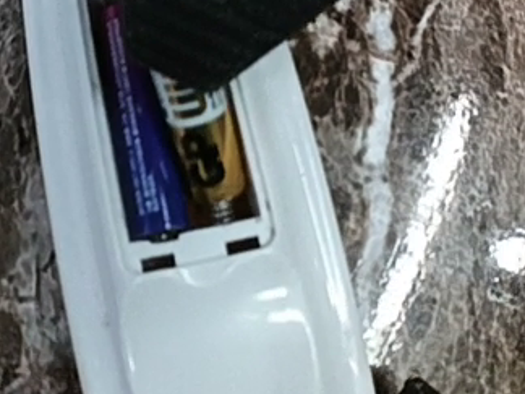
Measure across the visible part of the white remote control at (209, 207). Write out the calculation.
Actual size ~ 4.7 cm
Opposite edges: (53, 240), (326, 184)
Size in the image = sqrt((326 - 53)**2 + (240 - 184)**2) = 279 px
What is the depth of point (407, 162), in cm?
10.9
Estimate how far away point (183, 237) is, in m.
0.086
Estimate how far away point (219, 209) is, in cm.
8.8
